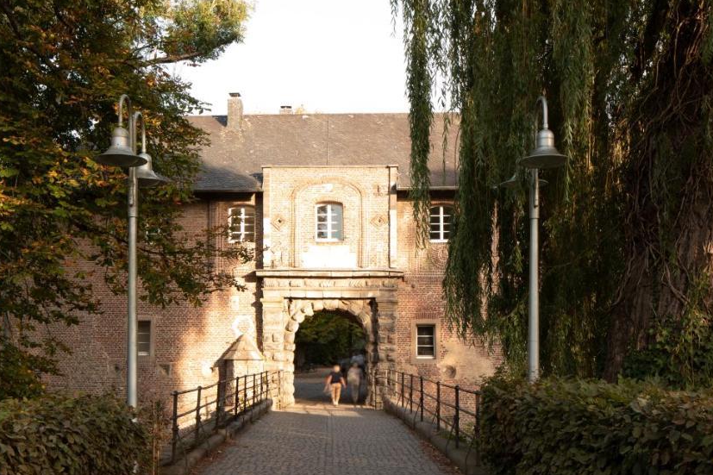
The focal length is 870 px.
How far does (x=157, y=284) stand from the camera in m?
11.9

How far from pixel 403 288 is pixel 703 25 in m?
19.1

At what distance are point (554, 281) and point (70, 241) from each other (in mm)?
5596

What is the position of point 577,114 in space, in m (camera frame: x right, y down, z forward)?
(2.06, -1.16, 8.22)

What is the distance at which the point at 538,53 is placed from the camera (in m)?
8.97

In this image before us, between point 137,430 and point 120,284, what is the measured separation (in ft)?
13.9

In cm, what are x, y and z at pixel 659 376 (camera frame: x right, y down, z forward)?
(272, 124, 806)

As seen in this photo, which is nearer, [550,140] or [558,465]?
[558,465]

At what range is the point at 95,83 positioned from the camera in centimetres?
1062

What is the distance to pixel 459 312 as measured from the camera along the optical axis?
1022cm

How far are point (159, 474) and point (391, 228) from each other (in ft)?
57.2

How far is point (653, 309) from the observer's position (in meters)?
8.36

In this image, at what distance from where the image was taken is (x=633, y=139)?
8.76 metres

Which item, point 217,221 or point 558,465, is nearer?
point 558,465

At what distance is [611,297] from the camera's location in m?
9.25

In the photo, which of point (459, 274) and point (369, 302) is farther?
point (369, 302)

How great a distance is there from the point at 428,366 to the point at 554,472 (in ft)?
66.3

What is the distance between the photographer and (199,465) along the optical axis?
36.7ft

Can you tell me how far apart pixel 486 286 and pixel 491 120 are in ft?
7.37

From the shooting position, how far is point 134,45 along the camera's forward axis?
14.8 meters

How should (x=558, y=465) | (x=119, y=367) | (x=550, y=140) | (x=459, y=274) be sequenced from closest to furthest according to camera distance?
1. (x=558, y=465)
2. (x=550, y=140)
3. (x=459, y=274)
4. (x=119, y=367)

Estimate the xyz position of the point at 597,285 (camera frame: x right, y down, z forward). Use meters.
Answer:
(2.60, 0.52, 9.59)

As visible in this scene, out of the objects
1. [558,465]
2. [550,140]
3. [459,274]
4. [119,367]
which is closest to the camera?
[558,465]
